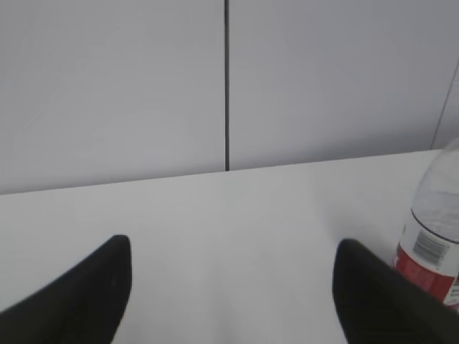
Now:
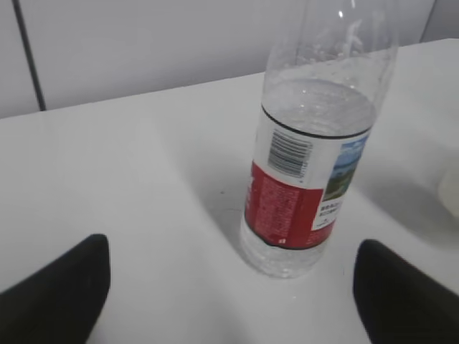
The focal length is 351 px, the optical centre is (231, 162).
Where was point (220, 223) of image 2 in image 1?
hidden
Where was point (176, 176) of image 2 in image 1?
hidden
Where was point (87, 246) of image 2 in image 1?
on the gripper
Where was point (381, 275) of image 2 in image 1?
on the gripper
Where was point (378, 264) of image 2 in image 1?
on the gripper
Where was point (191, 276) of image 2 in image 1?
hidden
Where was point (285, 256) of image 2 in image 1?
hidden
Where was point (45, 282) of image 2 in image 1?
on the gripper
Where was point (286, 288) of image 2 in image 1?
out of view
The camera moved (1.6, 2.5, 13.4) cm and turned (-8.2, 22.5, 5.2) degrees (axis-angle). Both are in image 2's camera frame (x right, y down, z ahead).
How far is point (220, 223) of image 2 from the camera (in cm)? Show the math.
In image 1: hidden, so can't triangulate
Depth ≈ 29.3 cm
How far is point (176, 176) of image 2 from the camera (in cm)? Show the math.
In image 1: hidden, so can't triangulate
Depth ≈ 32.6 cm
